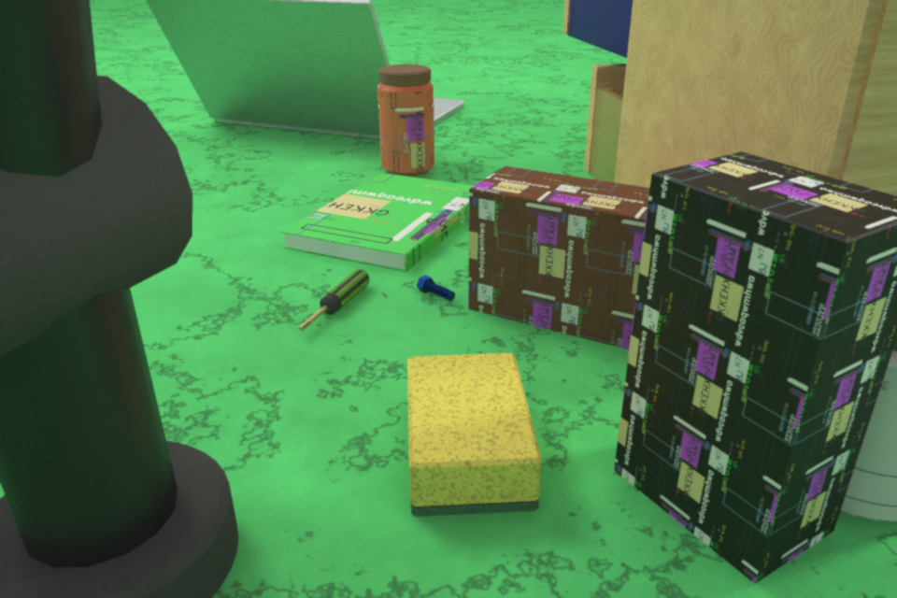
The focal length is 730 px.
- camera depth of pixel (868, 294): 28.0 cm
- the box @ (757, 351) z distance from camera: 30.0 cm
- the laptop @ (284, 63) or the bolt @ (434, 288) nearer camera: the bolt
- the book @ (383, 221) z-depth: 69.2 cm
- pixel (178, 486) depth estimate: 34.6 cm
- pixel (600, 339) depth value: 52.4 cm
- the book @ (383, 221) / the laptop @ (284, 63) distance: 38.0 cm
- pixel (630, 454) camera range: 38.8 cm
